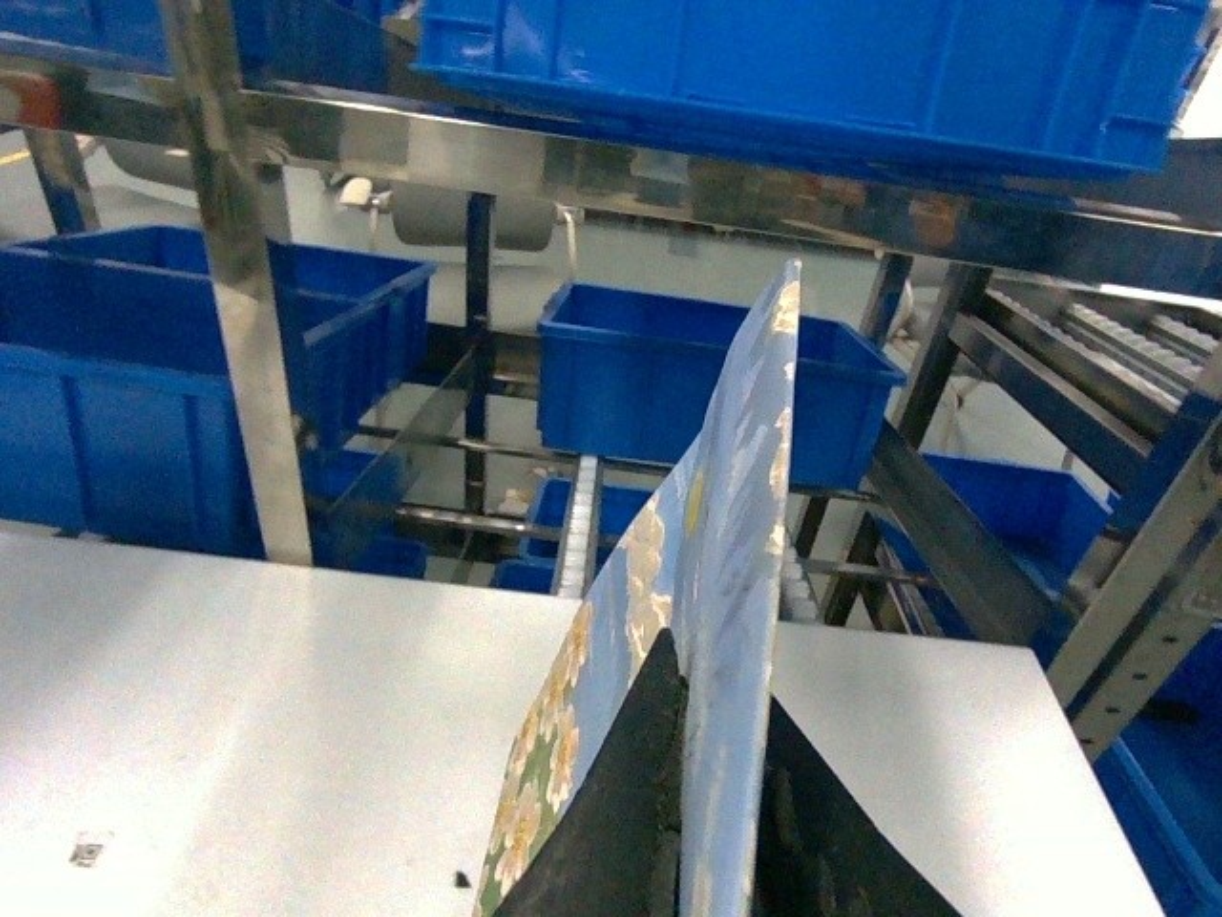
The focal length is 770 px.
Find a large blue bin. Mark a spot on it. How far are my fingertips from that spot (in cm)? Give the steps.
Where the fingertips would meet: at (693, 646), depth ≈ 10.1 cm
Large blue bin: at (1041, 86), depth ≈ 39.7 cm
Ahead = object depth - fingertip depth = 39.7 - 10.1 = 29.6 cm
Right of the fingertips ≈ 20.9 cm
Down from the fingertips ≈ -22.6 cm
Distance = √(ahead² + right² + down²) = √(29.6² + 20.9² + (-22.6)²) = 42.7 cm
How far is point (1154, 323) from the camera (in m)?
1.215
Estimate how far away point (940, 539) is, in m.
0.913
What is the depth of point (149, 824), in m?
0.428
